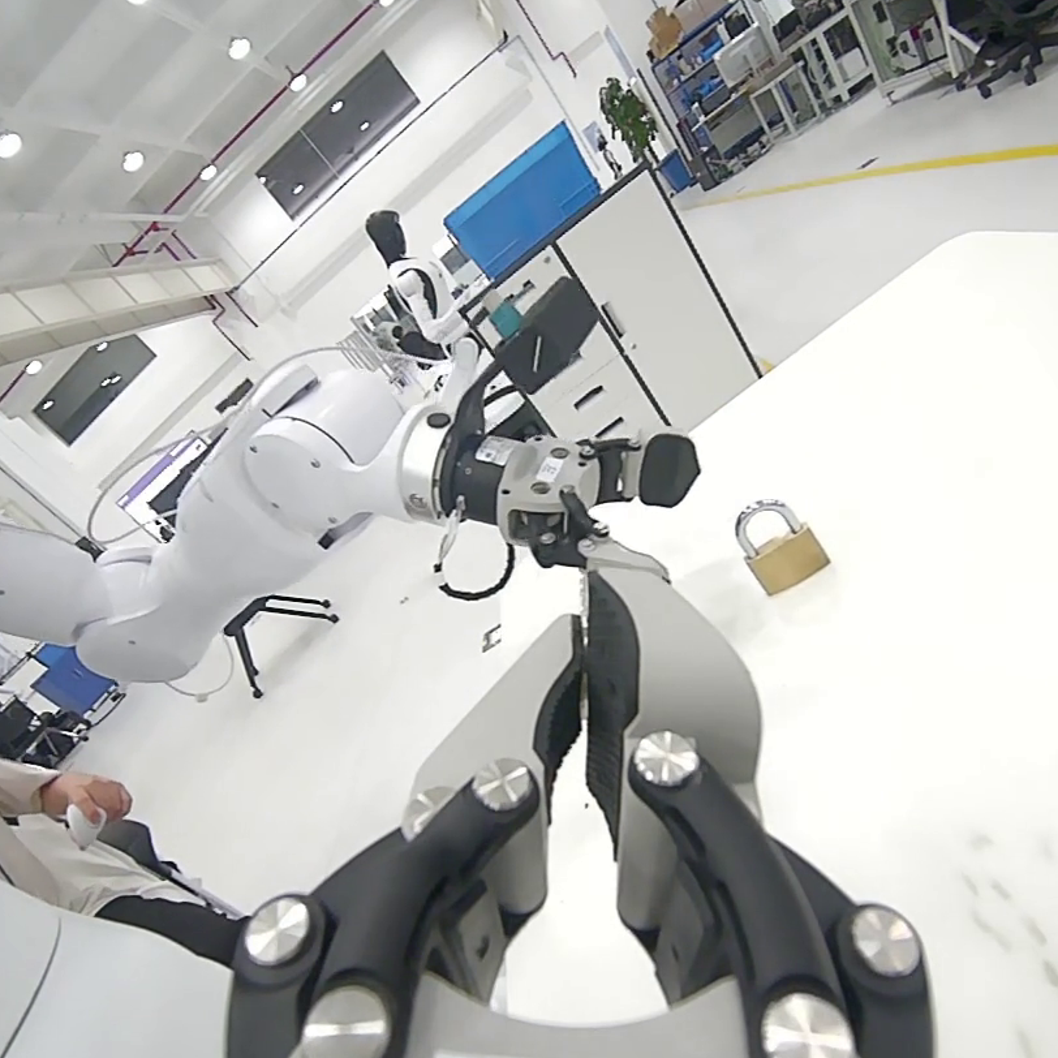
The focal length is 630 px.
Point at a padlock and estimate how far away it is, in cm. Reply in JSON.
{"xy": [792, 557], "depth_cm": 39.1}
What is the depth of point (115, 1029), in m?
0.30
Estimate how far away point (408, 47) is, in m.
5.26
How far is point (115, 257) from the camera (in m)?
5.42
